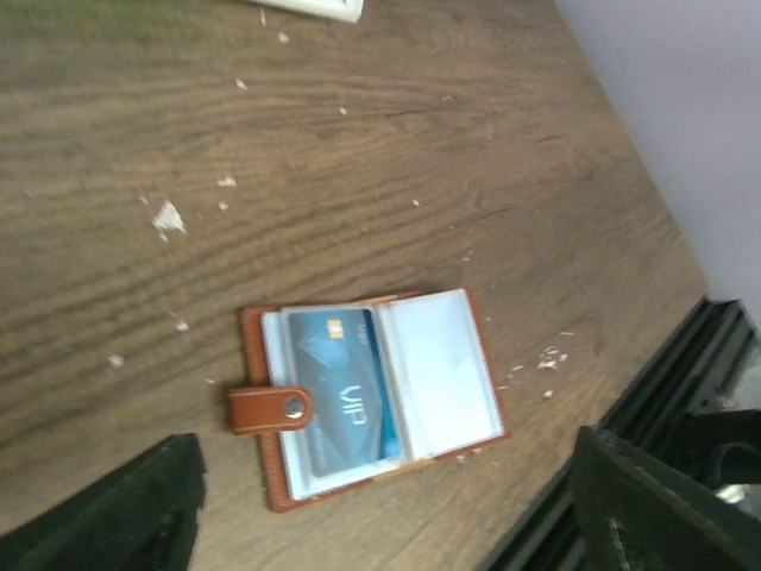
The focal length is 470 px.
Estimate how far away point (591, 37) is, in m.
0.670
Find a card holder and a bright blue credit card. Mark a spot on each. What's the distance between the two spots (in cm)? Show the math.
Card holder: pixel (447, 407), depth: about 28.0 cm
Bright blue credit card: pixel (337, 357), depth: about 25.9 cm
Difference in the image plane: about 7.2 cm
Depth difference = 28.0 - 25.9 = 2.1 cm
Distance = sqrt(difference in the image plane^2 + depth difference^2) = sqrt(7.2^2 + 2.1^2) = 7.5 cm
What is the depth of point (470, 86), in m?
0.450
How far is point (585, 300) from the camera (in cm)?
43.8
